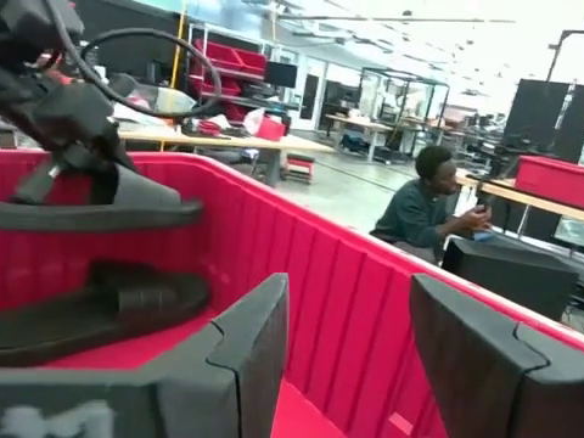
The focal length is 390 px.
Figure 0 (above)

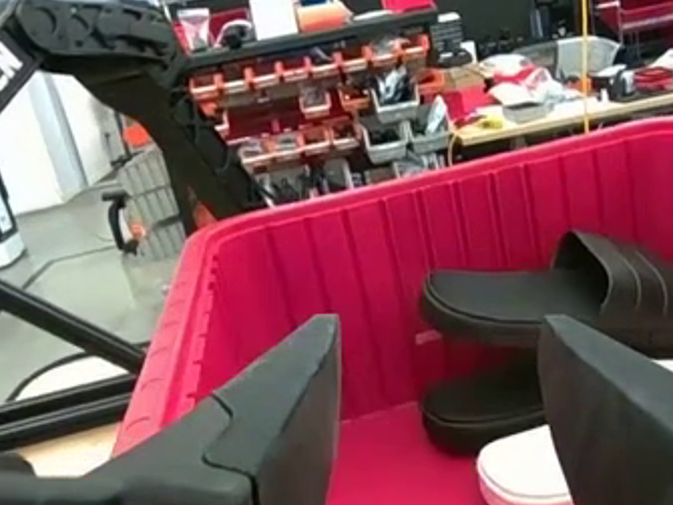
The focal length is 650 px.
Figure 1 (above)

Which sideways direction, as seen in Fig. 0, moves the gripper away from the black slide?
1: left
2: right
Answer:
2
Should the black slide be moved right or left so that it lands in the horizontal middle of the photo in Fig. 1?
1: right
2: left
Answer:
2
